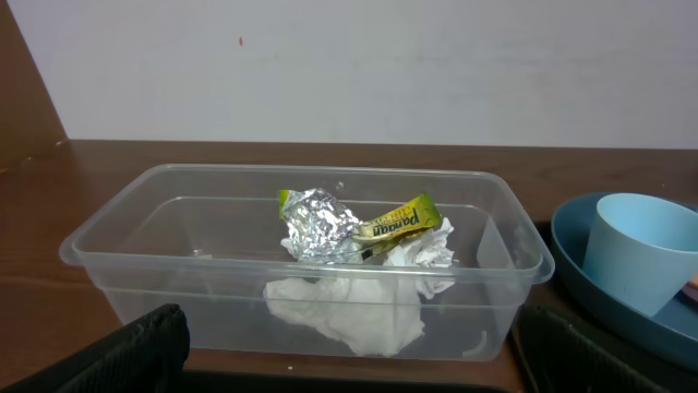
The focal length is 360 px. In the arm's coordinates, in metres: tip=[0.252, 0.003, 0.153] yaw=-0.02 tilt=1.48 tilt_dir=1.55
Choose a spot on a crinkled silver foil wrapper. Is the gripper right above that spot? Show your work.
Crinkled silver foil wrapper: at (323, 223)
Where the gripper would land: below the image
Offset right in the image ≈ -0.023 m
Offset up in the image ≈ 0.195 m
Image right, in the arm's axes = (cos(yaw), sin(yaw)) = (cos(-0.02), sin(-0.02)) = (1.000, -0.020)
Image up, in the arm's axes = (-sin(yaw), cos(yaw)) = (0.020, 1.000)
Move = offset right · image right + offset up · image up = -0.023 · (1.000, -0.020) + 0.195 · (0.020, 1.000) = (-0.019, 0.195) m
Target = tip + move = (0.252, 0.003) + (-0.019, 0.195) = (0.233, 0.198) m
Length of the move = √((-0.019)² + 0.195²) = 0.196 m
Lined up (within 0.02 m)? 0.196 ≥ 0.02, so no
